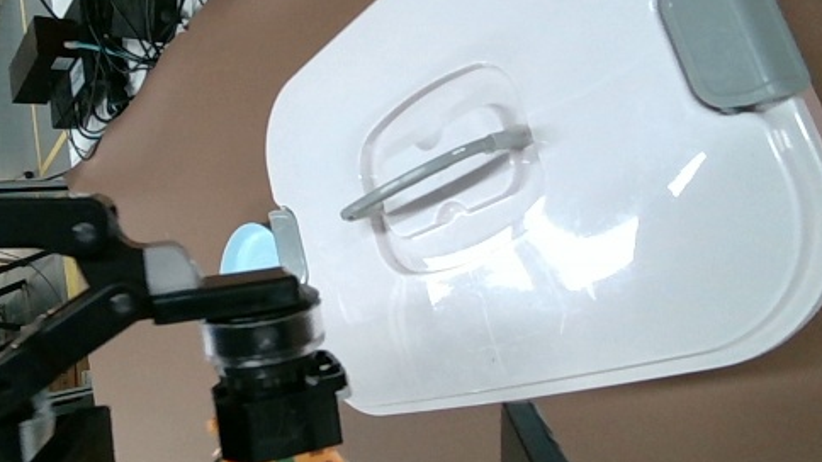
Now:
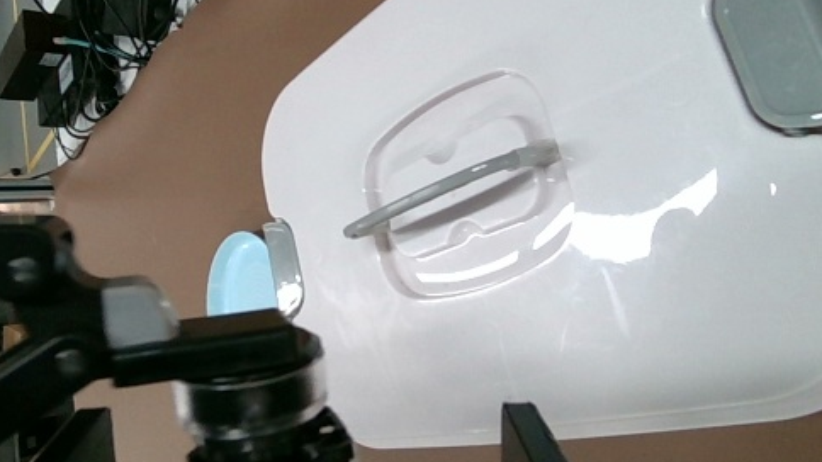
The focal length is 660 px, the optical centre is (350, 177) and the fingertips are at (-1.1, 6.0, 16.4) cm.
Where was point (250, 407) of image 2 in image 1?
[262, 341]
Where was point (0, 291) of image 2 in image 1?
[68, 248]
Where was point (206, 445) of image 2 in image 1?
[227, 375]
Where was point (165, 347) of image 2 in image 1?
[194, 293]
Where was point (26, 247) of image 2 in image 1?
[86, 214]
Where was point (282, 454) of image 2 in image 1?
[289, 381]
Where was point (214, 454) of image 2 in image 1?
[234, 381]
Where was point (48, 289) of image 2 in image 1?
[103, 248]
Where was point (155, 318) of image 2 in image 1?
[186, 272]
